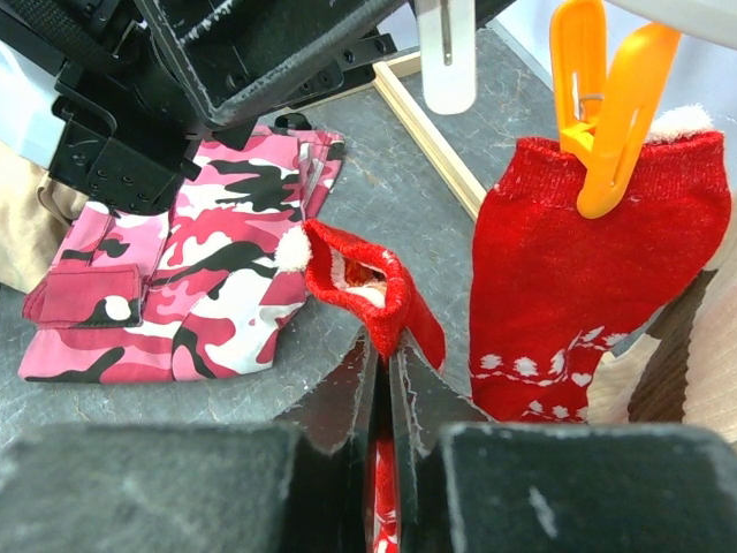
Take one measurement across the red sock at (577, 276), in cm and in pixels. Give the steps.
Physical span: about 7.2 cm
Edges: (473, 276), (693, 276)
Span in the image = 693 - 473 = 220 px
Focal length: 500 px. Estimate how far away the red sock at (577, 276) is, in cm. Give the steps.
Depth = focal length * physical span / span in the image = 500 * 7.2 / 220 = 16.4 cm
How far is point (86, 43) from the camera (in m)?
0.219
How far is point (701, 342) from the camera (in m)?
0.170
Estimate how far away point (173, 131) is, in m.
0.268
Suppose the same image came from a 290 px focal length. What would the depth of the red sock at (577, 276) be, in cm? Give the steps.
Depth = focal length * physical span / span in the image = 290 * 7.2 / 220 = 9.5 cm
